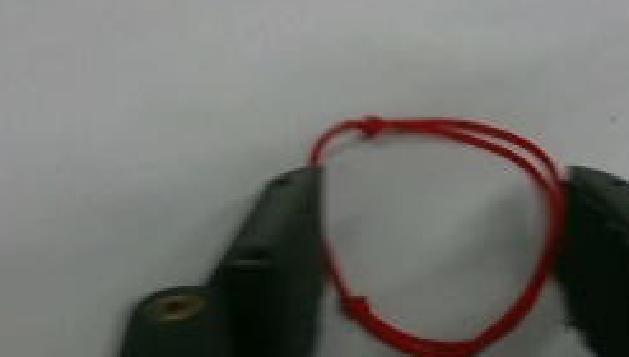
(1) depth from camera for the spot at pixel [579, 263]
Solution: about 8 cm
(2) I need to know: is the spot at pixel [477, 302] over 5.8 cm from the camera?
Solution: yes
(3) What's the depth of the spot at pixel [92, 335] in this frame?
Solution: about 11 cm
